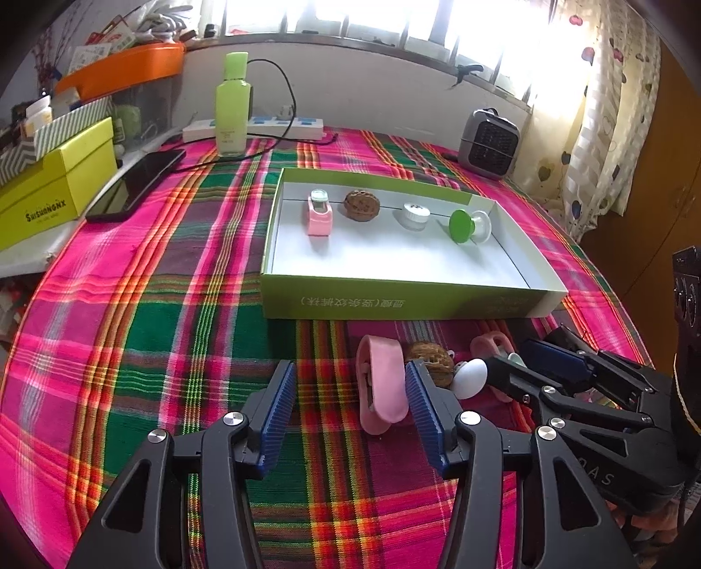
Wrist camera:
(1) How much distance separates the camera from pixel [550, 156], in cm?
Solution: ~54.2 centimeters.
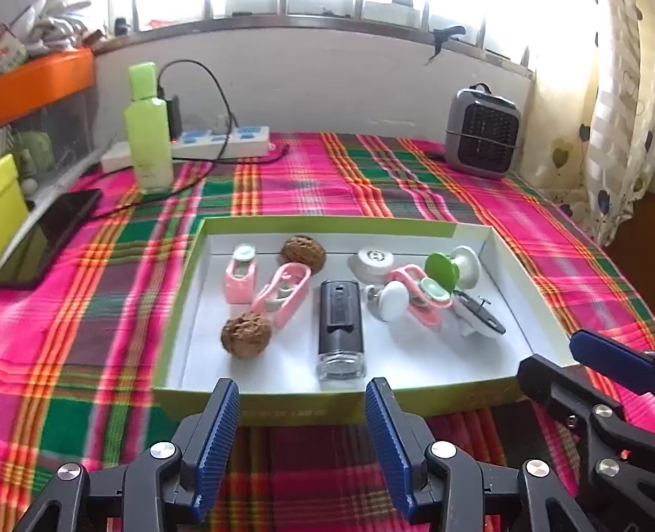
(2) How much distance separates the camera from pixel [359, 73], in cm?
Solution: ~56.3 centimeters.
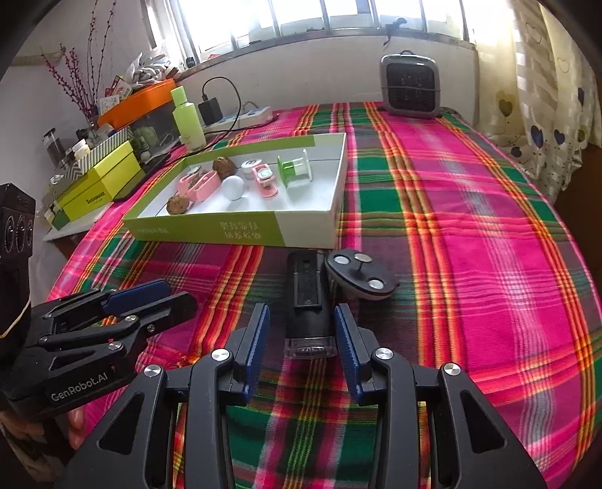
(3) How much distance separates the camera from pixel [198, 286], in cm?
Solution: ~17.2 centimeters.
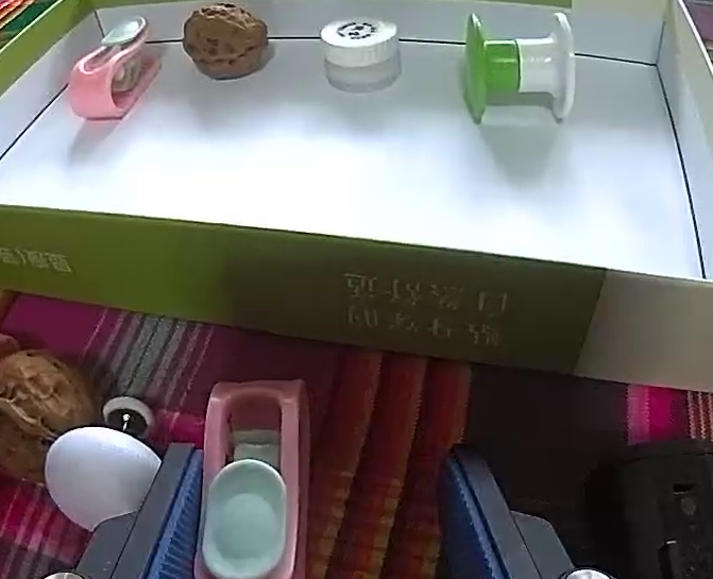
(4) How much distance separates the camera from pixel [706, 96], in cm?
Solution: ~16.2 centimeters.
